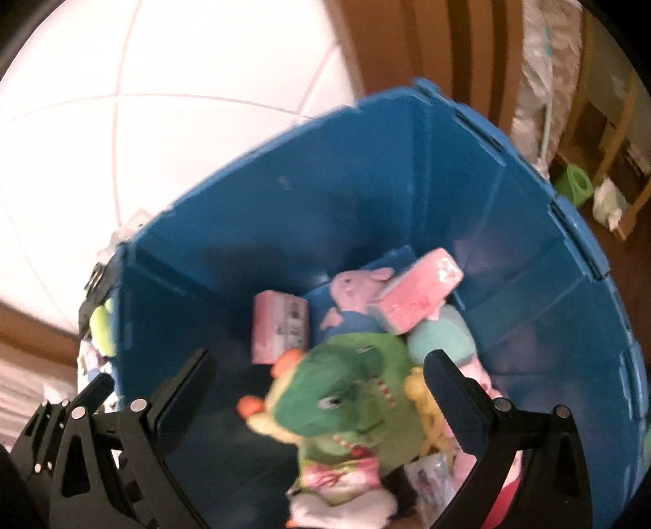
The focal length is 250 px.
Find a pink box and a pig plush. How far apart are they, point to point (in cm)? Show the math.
Pink box: at (279, 328), depth ≈ 37.5 cm
Pig plush: at (354, 285), depth ≈ 38.1 cm
Gap across the image ≈ 13.2 cm
Depth gap = 38.1 - 37.5 = 0.6 cm
Total distance = sqrt(gap across the image^2 + depth gap^2) = sqrt(13.2^2 + 0.6^2) = 13.2 cm
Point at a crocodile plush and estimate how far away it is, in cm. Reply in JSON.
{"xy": [350, 379], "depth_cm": 23.9}
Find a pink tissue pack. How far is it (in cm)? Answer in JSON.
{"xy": [419, 299], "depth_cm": 28.1}
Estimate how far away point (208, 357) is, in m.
0.100
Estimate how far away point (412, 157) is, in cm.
27.7
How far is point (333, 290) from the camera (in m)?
0.417
